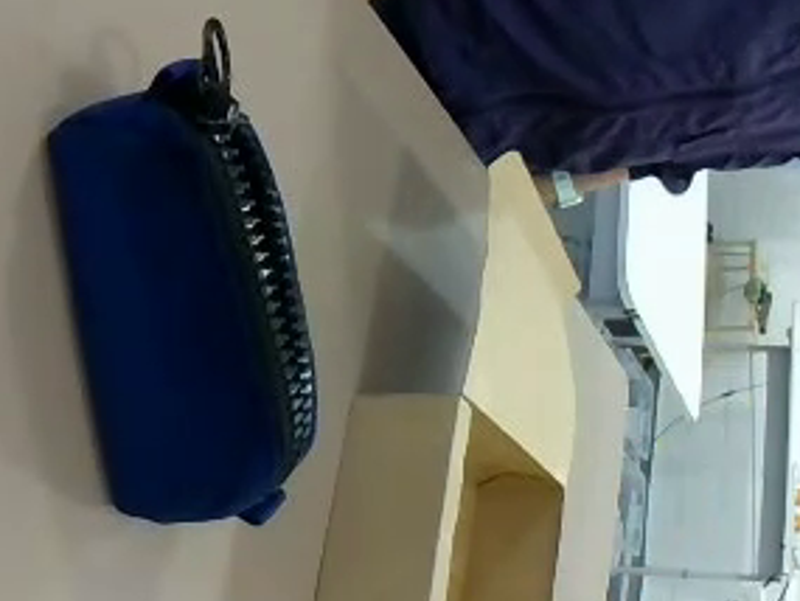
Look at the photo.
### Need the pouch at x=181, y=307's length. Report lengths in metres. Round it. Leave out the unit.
0.20

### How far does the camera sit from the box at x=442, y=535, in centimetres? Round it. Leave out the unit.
65

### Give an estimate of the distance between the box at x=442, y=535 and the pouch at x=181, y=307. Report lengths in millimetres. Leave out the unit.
267

